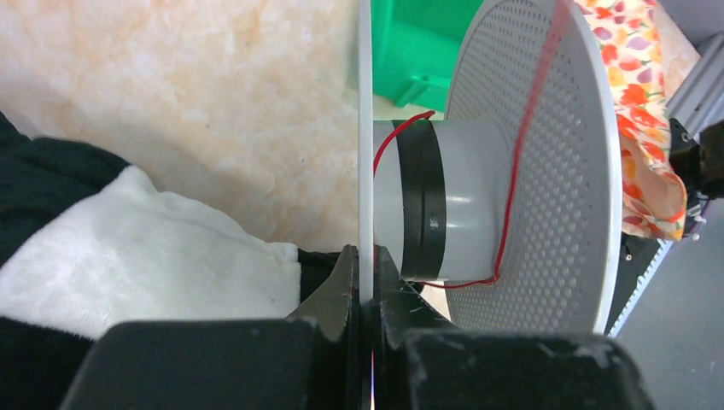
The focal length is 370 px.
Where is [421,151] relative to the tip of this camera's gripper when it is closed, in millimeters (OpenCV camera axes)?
(22, -42, 6)

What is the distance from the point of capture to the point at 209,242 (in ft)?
0.814

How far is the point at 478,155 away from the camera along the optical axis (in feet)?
0.512

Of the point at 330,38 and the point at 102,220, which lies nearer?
the point at 102,220

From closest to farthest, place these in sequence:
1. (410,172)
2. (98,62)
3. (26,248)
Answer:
1. (410,172)
2. (26,248)
3. (98,62)

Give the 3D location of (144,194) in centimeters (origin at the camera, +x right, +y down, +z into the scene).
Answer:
(-15.9, -0.8, 26.1)

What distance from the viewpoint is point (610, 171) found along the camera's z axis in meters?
0.093

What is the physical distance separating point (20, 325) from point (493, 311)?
215 mm

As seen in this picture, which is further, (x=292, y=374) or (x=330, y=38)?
(x=330, y=38)

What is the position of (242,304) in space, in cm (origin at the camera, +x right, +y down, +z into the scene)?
(-7.5, 5.9, 22.0)

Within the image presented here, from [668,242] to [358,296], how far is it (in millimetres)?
609

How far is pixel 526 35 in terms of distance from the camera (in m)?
0.137

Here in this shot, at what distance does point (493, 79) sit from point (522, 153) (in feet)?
0.143

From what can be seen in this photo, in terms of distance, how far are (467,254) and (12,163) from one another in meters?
0.278

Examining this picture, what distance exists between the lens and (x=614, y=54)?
490mm

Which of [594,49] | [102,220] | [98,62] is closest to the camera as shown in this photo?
[594,49]

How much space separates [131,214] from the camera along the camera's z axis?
0.235 m

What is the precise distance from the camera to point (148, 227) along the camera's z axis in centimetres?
23.1

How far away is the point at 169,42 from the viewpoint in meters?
0.372

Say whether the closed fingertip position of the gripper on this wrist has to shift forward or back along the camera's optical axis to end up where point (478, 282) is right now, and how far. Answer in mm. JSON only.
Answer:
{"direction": "forward", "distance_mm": 20}

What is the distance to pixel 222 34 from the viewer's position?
388 millimetres

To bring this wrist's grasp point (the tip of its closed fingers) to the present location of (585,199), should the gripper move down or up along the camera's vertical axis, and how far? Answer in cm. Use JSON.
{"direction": "up", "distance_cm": 2.1}

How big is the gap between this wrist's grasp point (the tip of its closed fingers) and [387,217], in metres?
0.016

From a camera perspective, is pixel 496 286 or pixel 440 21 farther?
pixel 440 21

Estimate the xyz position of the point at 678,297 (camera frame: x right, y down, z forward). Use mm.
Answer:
(440, 131, 517)

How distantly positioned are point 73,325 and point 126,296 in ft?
0.080

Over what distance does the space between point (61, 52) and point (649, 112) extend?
678 millimetres
